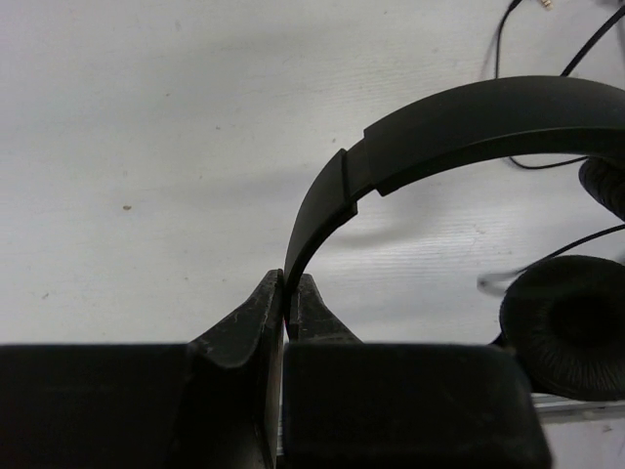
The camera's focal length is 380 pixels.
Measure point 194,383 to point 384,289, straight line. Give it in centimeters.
about 31.4 centimeters

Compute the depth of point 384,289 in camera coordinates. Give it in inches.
about 13.5 inches

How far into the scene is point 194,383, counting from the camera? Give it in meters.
about 0.042 meters

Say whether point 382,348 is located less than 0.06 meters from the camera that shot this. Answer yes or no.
yes

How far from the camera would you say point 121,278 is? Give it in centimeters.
about 34.7 centimeters

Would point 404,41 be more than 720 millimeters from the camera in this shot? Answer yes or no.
no

